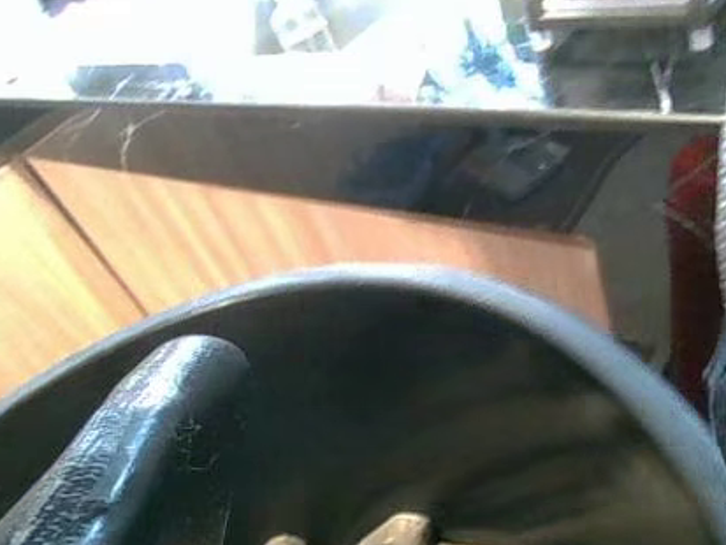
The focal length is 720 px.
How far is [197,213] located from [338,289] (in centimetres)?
65.7

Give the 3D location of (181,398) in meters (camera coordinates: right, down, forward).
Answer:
(-0.020, 0.014, 0.081)

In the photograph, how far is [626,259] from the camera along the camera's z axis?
0.465m

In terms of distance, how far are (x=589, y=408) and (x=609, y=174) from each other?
0.895 ft

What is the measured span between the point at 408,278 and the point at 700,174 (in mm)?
232

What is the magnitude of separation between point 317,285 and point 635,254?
28.2cm

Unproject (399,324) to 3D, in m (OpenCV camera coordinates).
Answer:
(0.013, 0.017, 0.239)

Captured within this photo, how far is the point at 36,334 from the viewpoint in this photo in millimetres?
1126

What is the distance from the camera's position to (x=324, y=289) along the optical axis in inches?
9.74

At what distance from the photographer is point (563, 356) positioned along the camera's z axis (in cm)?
18.0

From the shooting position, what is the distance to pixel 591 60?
1.442 ft

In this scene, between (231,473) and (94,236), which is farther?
(94,236)

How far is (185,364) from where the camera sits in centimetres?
8.9

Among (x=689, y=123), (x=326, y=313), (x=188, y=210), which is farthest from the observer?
(x=188, y=210)

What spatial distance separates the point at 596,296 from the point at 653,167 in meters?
0.138

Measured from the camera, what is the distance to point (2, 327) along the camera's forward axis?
3.593 ft

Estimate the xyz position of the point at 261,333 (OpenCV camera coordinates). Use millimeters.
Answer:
(-37, 23, 268)

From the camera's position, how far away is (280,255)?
32.44 inches

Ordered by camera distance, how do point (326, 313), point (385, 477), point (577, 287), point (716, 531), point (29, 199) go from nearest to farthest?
1. point (716, 531)
2. point (326, 313)
3. point (385, 477)
4. point (577, 287)
5. point (29, 199)

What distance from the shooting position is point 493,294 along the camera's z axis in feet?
0.664

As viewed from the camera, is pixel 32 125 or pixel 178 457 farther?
pixel 32 125

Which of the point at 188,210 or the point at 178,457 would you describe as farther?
the point at 188,210

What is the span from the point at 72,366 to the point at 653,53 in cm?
35.4
